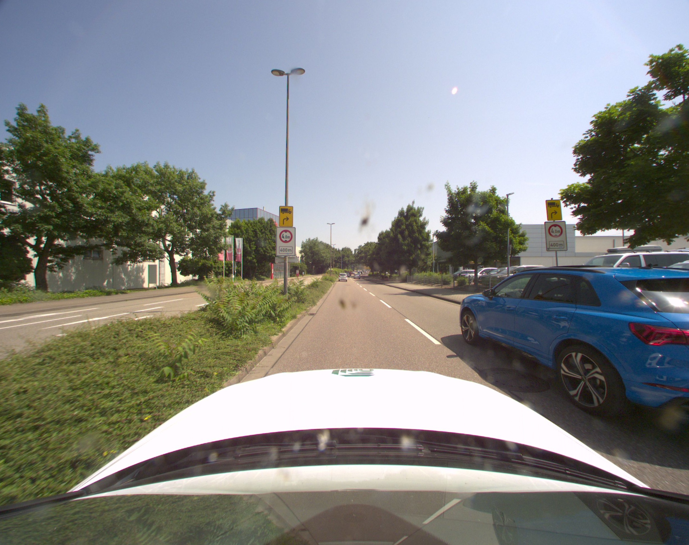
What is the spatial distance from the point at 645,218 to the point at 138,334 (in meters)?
12.0

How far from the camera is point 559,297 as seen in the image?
3273 mm

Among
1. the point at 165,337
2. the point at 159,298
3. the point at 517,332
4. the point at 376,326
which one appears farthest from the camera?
the point at 159,298

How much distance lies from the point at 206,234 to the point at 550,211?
29950 mm

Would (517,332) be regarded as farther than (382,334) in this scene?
No

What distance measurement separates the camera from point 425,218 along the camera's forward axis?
37606 millimetres

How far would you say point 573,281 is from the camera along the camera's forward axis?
314 centimetres

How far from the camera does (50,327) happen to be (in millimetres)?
8245

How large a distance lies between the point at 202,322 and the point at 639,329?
5447mm

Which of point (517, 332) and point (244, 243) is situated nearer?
point (517, 332)

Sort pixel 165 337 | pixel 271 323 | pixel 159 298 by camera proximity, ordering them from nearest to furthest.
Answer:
pixel 165 337 < pixel 271 323 < pixel 159 298

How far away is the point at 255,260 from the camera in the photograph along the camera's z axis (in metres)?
46.3

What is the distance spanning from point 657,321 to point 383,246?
44.4m

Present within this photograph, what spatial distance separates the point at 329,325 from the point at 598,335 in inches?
235

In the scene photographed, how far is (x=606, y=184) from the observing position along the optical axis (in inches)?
302

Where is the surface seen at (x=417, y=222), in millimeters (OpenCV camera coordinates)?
(10119, -6970, 37924)

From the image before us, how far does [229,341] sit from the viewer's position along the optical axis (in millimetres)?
3924

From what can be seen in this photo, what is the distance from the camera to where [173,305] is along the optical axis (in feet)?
44.4

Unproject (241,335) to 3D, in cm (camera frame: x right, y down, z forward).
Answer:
(-189, 112, 451)

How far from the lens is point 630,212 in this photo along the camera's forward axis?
7.85 m

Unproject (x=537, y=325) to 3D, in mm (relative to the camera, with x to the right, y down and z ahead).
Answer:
(2571, 729, 3531)

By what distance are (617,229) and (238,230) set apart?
155 feet

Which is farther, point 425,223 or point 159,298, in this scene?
point 425,223
